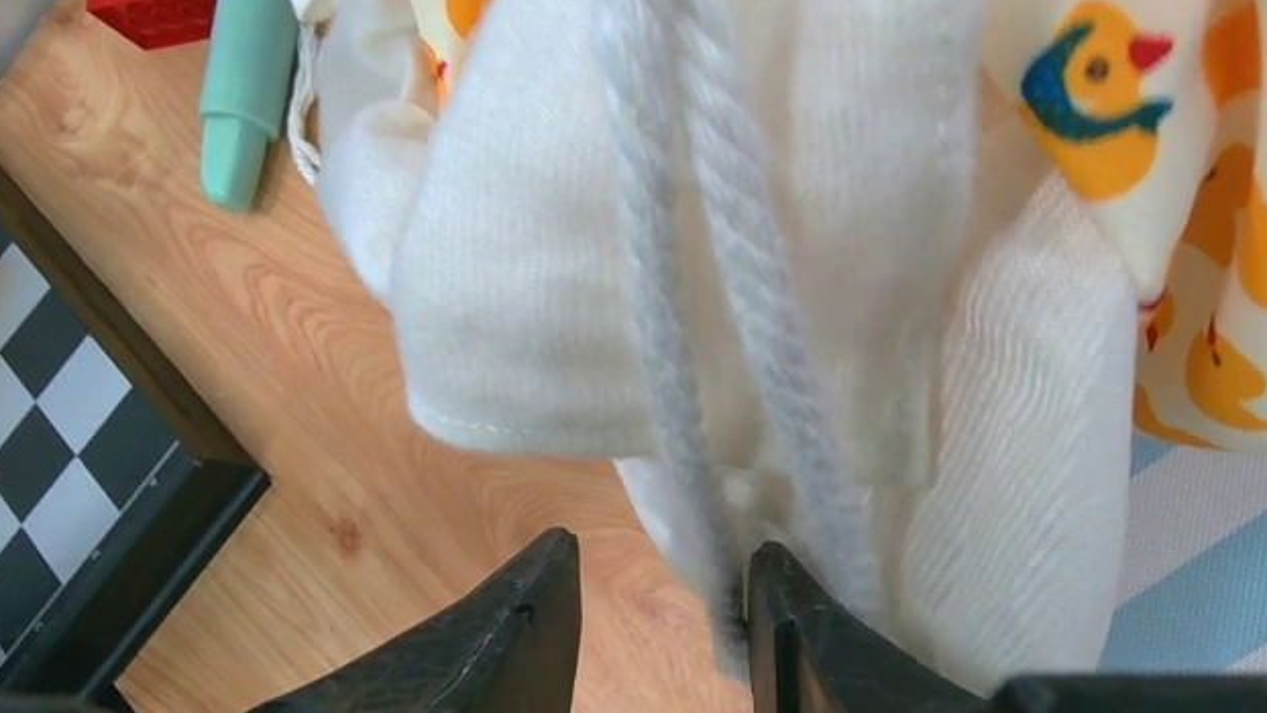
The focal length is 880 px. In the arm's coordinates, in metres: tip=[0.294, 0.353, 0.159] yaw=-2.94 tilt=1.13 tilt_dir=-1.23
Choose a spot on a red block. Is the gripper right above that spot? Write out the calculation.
Red block: at (174, 5)
Where the gripper would land: (661, 552)
Gap right in the image ≈ -0.274 m
Gap up in the image ≈ 0.269 m
Image right, in the arm's axes = (cos(yaw), sin(yaw)) = (cos(-2.94), sin(-2.94)) = (-0.980, -0.200)
Image up, in the arm's axes = (-sin(yaw), cos(yaw)) = (0.200, -0.980)
Move = gap right × image right + gap up × image up = -0.274 × (-0.980, -0.200) + 0.269 × (0.200, -0.980) = (0.322, -0.209) m
Target = tip + move = (0.294, 0.353) + (0.322, -0.209) = (0.616, 0.144) m
Distance to move = √(0.322² + (-0.209)²) = 0.384 m
Lined up (within 0.02 m)? 0.384 ≥ 0.02, so no
